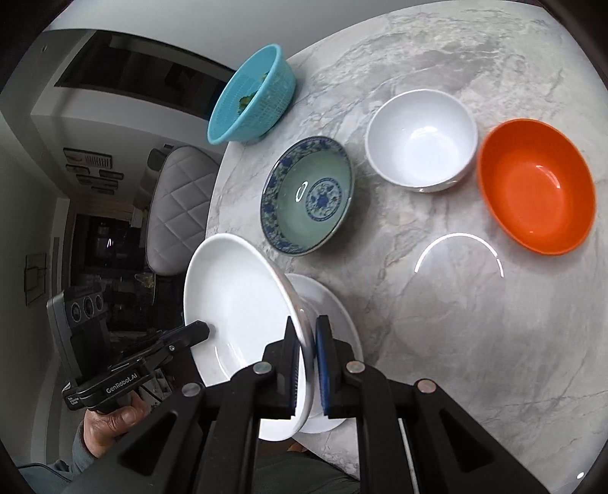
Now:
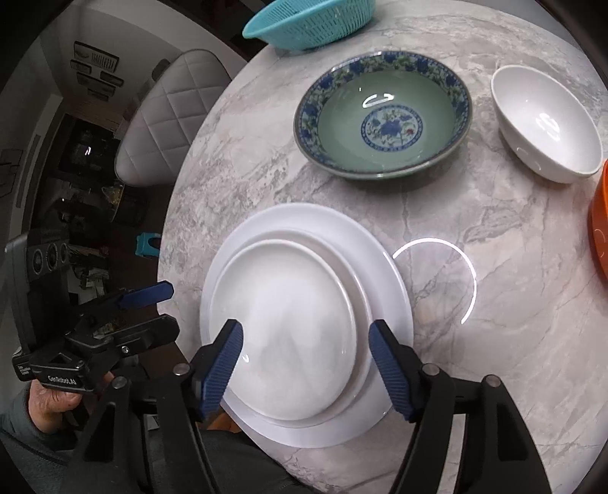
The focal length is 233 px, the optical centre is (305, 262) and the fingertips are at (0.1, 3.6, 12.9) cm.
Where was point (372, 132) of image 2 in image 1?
[313, 207]
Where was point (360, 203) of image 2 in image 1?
[319, 261]
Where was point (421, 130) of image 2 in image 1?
[341, 194]
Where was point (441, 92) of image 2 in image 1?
[341, 161]
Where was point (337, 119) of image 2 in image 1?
[288, 209]
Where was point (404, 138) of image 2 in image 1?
[332, 206]
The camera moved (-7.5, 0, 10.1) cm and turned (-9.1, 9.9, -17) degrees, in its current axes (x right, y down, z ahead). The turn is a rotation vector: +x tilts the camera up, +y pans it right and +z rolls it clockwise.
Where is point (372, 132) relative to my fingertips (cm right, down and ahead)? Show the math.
In image 1: (313, 207)
Lens distortion: too large to triangulate
Estimated depth ≈ 18.3 cm
Right of the camera ≈ 6.2 cm
Down from the camera ≈ -12.0 cm
From the fingertips = (right, down, depth) - fingertips = (6.2, -12.0, 18.3) - (0.1, 3.6, 12.9) = (6.1, -15.6, 5.4) cm
Between the fingers? no
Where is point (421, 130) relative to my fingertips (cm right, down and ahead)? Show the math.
In image 1: (341, 194)
Lens distortion: too large to triangulate
Estimated depth ≈ 15.9 cm
Right of the camera ≈ 10.1 cm
Down from the camera ≈ -11.5 cm
From the fingertips = (right, down, depth) - fingertips = (10.1, -11.5, 15.9) - (0.1, 3.6, 12.9) = (10.0, -15.1, 3.0) cm
Between the fingers? no
